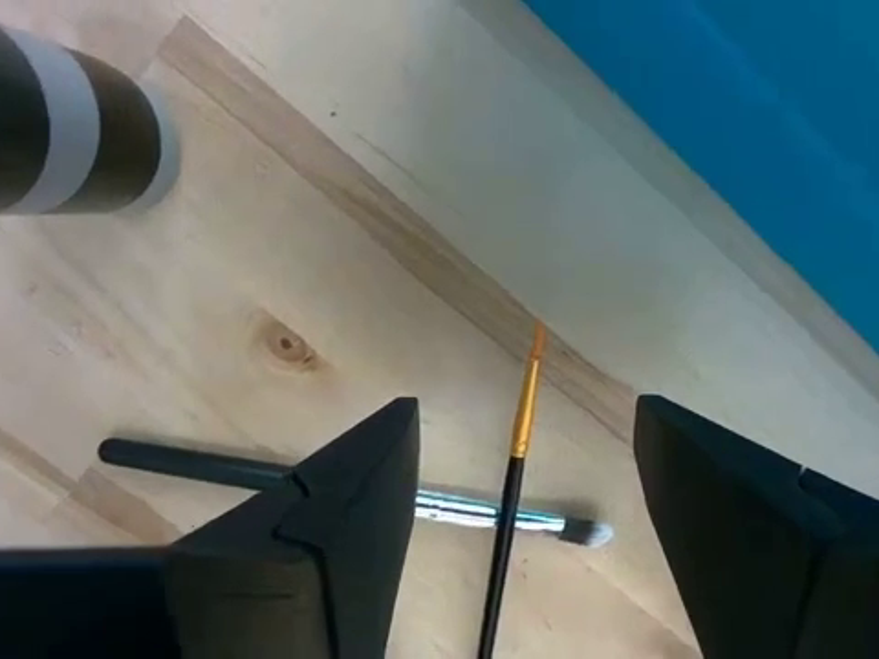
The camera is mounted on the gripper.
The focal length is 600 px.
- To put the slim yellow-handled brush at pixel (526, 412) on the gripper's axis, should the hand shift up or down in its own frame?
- In gripper coordinates, pointing straight at the slim yellow-handled brush at pixel (526, 412) requires the gripper to move down.
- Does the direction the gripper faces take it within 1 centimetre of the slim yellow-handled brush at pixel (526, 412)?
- no
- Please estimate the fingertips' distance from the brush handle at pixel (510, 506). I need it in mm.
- Looks like 62 millimetres.
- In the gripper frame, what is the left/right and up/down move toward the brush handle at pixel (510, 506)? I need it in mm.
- The sideways and vertical offset from the gripper's axis to the brush handle at pixel (510, 506) is 3 millimetres to the left and 47 millimetres down.
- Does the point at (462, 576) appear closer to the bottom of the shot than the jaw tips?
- Yes.
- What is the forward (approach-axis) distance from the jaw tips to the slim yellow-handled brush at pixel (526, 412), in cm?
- The slim yellow-handled brush at pixel (526, 412) is 4.5 centimetres ahead.
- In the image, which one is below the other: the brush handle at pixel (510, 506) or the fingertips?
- In the image, the brush handle at pixel (510, 506) is below the fingertips.
